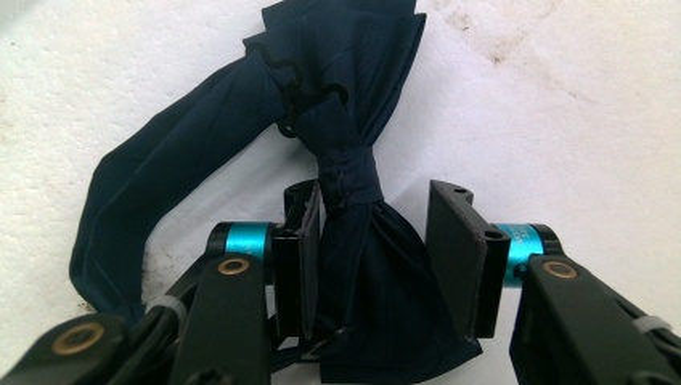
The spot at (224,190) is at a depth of 4 inches.
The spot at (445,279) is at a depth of 3 inches.
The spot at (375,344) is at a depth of 3 inches.
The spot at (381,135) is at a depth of 5 inches.
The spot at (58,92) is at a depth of 5 inches.
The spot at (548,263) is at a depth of 3 inches.
